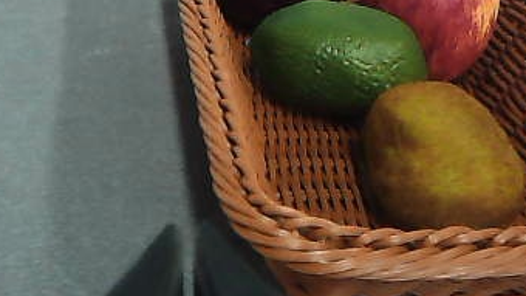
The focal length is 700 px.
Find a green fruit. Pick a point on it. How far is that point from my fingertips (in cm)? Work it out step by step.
Where the fingertips would meet: pixel (195, 244), depth ≈ 12.3 cm
Green fruit: pixel (324, 58), depth ≈ 32.6 cm
Ahead = object depth - fingertip depth = 32.6 - 12.3 = 20.3 cm
Right of the fingertips ≈ 6.1 cm
Down from the fingertips ≈ -3.8 cm
Total distance = sqrt(ahead^2 + right^2 + down^2) = sqrt(20.3^2 + 6.1^2 + (-3.8)^2) = 21.5 cm
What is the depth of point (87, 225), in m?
0.292
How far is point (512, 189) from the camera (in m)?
0.268
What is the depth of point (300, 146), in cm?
33.8
